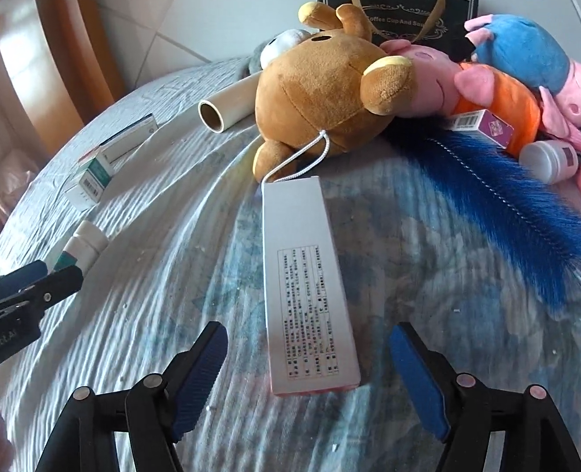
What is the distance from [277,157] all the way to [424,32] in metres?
0.383

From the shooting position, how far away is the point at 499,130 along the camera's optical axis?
0.132 meters

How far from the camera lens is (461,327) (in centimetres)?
12.4

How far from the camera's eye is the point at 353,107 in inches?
6.03

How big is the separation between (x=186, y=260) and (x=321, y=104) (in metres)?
0.136

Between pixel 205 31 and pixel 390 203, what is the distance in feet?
2.016

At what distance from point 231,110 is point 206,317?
215 mm

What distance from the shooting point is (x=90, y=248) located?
0.597 ft

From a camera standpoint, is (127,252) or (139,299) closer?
(139,299)

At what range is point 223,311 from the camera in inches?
5.97

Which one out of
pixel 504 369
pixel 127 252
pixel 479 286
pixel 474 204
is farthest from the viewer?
pixel 127 252

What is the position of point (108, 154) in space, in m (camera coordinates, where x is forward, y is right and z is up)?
(0.293, -0.245, 0.112)

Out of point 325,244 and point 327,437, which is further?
point 325,244

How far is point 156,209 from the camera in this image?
0.710 ft

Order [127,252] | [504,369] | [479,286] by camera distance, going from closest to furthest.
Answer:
1. [504,369]
2. [479,286]
3. [127,252]

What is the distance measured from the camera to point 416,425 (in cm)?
9.8

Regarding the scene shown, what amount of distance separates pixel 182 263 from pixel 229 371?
0.275ft

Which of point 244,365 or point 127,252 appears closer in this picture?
point 244,365

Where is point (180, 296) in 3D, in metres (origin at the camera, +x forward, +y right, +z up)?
(0.162, -0.071, -0.038)

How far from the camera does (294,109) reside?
0.534 feet

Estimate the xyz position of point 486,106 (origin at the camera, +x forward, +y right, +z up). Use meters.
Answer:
(0.175, 0.171, 0.120)

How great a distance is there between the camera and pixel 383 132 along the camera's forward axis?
0.783 feet

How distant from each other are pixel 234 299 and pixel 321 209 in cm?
7.4
